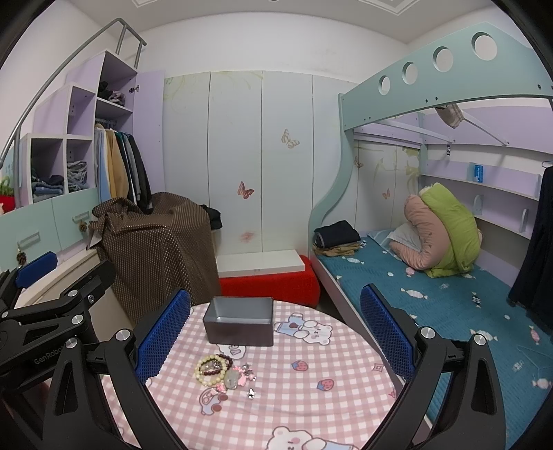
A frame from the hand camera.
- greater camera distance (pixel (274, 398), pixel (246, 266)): pixel (246, 266)
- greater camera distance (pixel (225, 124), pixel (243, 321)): pixel (225, 124)
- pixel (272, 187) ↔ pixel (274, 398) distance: 148 cm
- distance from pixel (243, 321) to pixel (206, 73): 173 cm
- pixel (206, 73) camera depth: 130 cm
